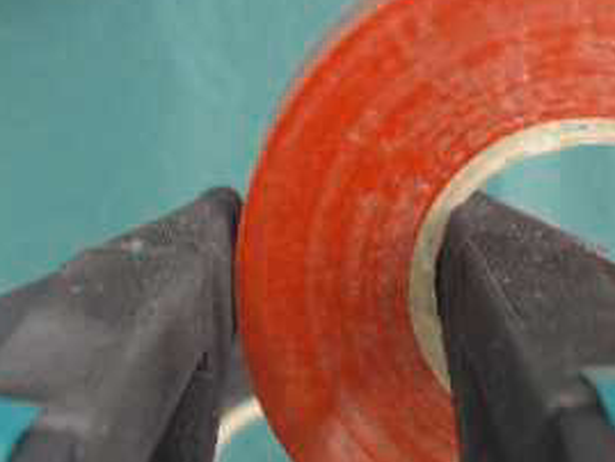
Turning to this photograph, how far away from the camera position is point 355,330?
0.148 metres

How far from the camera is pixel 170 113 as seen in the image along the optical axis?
282 mm

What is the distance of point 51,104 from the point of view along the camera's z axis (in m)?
0.281

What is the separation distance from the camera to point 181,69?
0.280 meters

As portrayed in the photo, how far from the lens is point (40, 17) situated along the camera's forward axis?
0.277 metres

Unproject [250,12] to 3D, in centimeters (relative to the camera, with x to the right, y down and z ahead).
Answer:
(-1.1, -4.2, 27.9)

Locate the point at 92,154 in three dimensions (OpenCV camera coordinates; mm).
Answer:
(-42, -15, 283)

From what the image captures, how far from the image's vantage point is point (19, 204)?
28.5 cm

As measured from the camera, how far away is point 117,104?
28.1cm

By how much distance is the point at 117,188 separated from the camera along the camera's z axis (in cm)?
28.4

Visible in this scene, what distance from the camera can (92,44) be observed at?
0.279m

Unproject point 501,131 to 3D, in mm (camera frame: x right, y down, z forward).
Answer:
(19, -10, 143)
